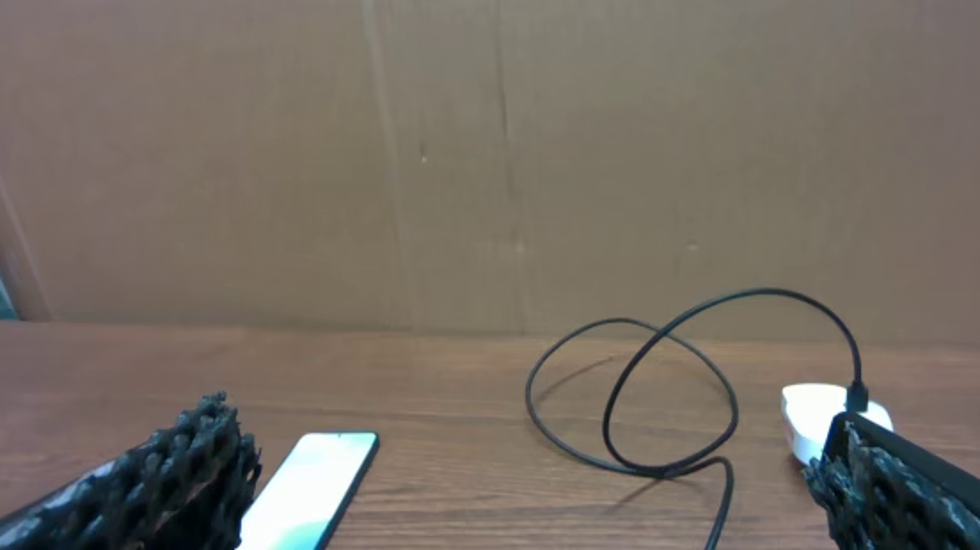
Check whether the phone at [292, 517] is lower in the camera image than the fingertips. Yes.
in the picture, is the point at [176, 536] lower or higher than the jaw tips In the picture, the point at [176, 536] appears lower than the jaw tips.
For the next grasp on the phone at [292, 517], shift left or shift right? Left, no doubt.
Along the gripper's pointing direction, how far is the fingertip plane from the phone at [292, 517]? 22.9 centimeters more.
